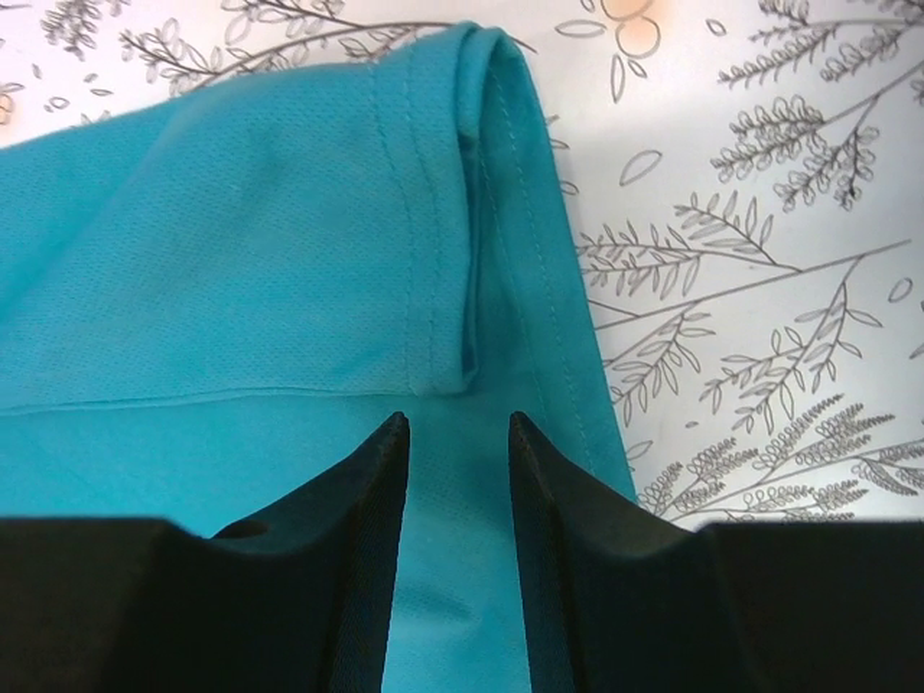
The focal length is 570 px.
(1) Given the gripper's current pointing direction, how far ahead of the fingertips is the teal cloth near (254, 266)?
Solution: Approximately 3 cm.
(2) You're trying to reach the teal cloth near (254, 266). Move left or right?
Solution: Left.
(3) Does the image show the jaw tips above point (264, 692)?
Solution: Yes.
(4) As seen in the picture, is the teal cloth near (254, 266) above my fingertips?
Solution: Yes.
